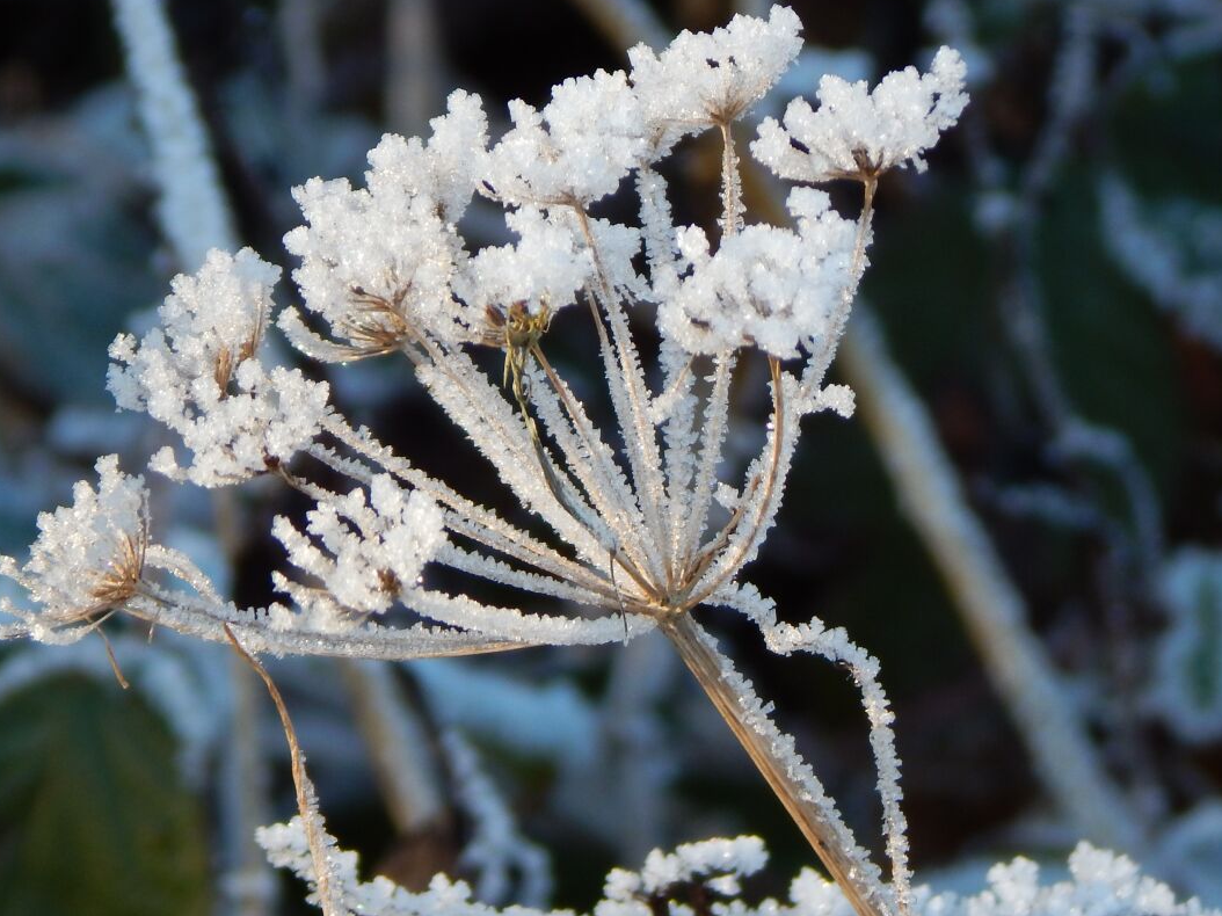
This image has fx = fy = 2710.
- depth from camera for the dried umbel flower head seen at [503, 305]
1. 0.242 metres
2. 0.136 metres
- 2.
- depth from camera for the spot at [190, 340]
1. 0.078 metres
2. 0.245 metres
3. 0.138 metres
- 3.
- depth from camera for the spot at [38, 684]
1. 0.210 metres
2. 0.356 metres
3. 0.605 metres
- 1.
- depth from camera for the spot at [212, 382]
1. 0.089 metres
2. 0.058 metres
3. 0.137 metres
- 3.
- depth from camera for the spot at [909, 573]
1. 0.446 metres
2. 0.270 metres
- 2.
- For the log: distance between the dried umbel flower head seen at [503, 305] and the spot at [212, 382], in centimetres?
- 1.5 centimetres
